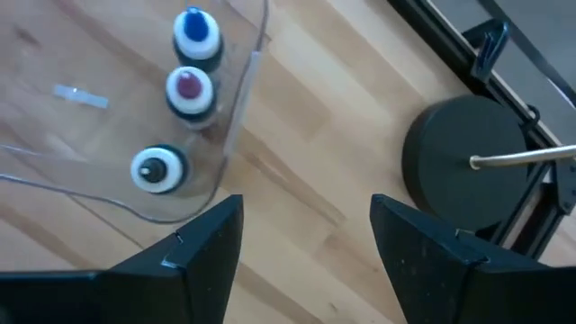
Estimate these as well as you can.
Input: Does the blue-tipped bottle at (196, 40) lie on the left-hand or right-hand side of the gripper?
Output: Left, that's it.
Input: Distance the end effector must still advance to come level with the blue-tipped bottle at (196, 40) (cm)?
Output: 10.2 centimeters or so.
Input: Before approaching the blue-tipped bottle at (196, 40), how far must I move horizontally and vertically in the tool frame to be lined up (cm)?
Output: Shift 6.7 centimeters to the left and 6.3 centimeters up.
